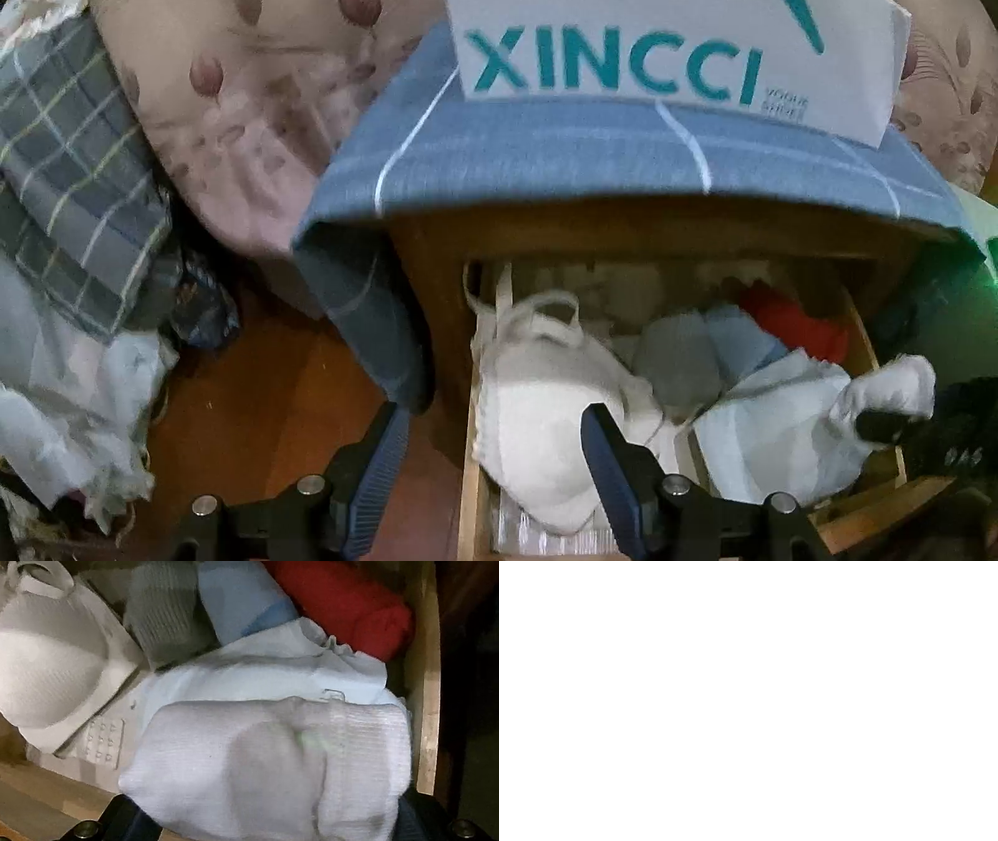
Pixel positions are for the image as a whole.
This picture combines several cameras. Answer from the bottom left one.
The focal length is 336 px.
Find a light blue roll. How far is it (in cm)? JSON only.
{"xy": [239, 598], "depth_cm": 23.3}
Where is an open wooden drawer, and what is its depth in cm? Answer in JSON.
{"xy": [429, 685], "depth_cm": 17.0}
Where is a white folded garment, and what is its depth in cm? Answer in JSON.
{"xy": [277, 668], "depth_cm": 20.1}
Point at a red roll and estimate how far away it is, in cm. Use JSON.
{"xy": [342, 587], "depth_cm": 20.8}
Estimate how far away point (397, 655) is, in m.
0.206
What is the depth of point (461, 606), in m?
0.197
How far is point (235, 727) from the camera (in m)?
0.089
